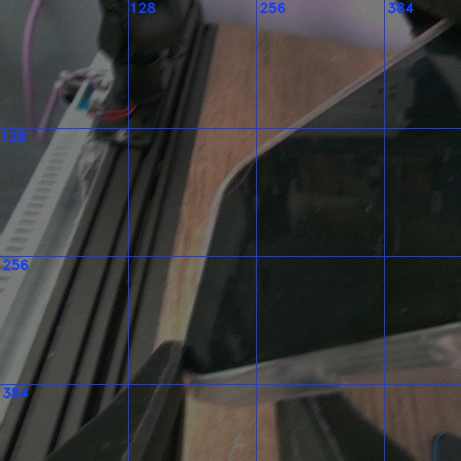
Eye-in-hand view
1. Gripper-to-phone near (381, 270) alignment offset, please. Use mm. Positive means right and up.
23, 41
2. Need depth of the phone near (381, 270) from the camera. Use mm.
59
